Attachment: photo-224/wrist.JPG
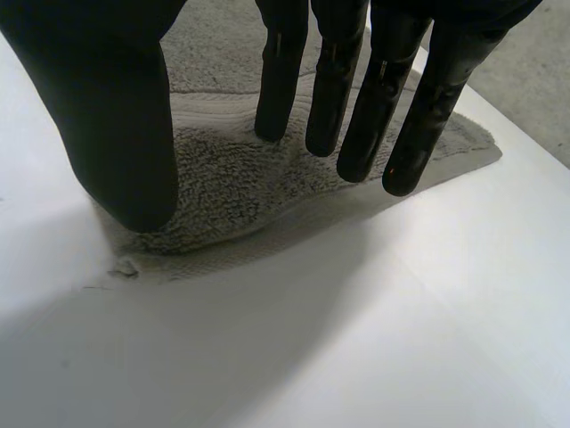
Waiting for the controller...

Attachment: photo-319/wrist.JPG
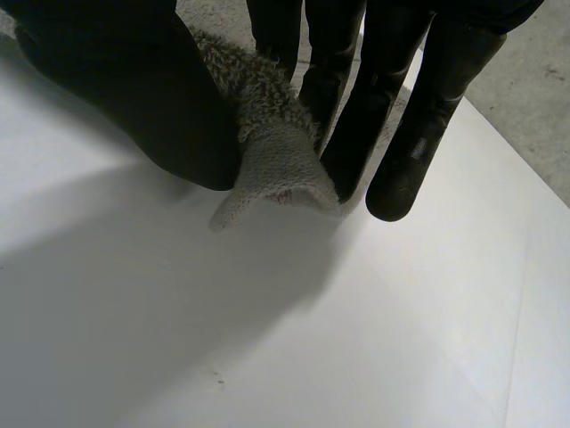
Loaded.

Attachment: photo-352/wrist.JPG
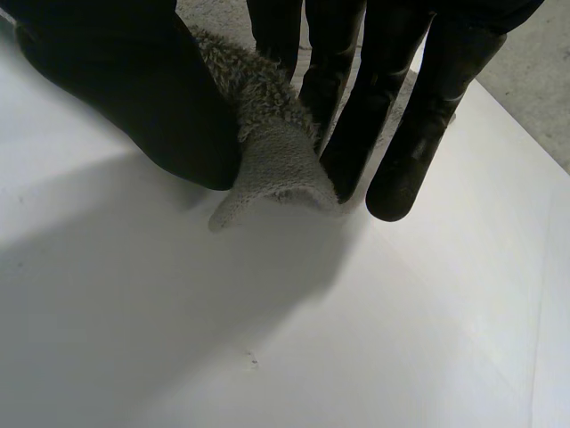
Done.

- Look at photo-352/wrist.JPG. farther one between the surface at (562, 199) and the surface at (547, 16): surface at (547, 16)
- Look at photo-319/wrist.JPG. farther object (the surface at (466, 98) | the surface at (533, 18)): surface at (466, 98)
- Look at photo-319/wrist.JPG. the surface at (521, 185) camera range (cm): 45.8
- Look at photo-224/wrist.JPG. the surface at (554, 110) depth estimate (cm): 54.5
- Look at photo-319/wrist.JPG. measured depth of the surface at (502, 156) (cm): 49.8
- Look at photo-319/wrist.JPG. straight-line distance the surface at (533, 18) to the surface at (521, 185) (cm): 27.1
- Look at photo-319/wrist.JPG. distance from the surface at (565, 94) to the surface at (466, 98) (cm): 13.6
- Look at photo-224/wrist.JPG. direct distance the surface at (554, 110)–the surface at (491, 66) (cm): 12.0
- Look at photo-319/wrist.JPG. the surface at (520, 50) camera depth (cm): 54.2
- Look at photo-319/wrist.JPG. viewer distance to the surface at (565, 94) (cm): 52.9
